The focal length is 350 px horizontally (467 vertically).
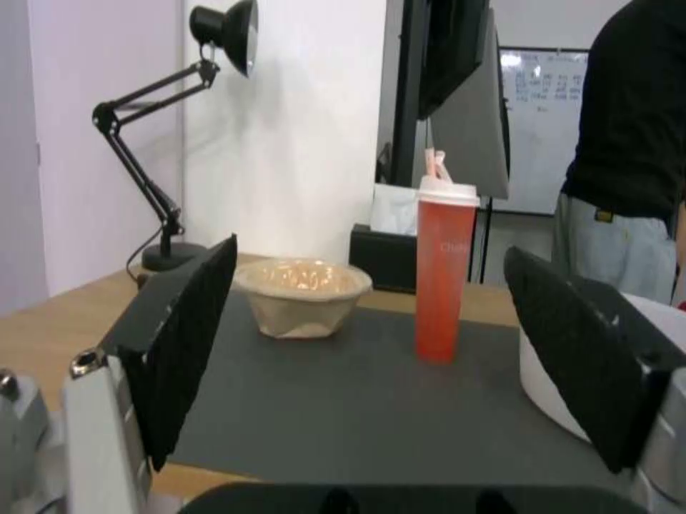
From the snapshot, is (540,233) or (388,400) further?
(540,233)

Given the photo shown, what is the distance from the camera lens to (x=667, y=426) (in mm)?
71

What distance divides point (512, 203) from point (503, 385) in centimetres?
257.0

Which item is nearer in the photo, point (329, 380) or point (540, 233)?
point (329, 380)

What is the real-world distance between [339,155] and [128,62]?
588 millimetres

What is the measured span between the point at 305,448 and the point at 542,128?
114.98 inches

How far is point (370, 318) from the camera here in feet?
2.02

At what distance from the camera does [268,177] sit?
0.94m

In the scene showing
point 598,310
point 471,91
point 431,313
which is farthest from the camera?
point 471,91

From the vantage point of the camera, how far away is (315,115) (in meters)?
0.91

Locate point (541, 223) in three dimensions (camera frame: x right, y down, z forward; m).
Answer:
(1.571, -0.213, 2.731)

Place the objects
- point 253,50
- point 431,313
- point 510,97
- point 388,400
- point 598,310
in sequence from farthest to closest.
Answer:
point 510,97 > point 253,50 > point 431,313 > point 388,400 > point 598,310

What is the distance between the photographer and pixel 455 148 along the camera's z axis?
203.9 cm

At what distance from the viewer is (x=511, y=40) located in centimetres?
265.5

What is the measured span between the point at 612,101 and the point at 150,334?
1469mm

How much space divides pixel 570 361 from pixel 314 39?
0.92 meters

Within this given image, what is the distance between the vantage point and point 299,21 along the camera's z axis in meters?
0.89

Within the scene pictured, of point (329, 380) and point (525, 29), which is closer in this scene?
point (329, 380)

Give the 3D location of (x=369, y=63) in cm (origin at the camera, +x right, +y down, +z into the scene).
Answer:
(6.9, -37.4, 88.2)

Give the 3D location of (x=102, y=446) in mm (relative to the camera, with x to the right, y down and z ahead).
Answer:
(-42, 25, 61)

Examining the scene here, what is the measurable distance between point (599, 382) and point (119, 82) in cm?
113.2

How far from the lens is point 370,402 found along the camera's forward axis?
386mm

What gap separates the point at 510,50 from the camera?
259.0 centimetres
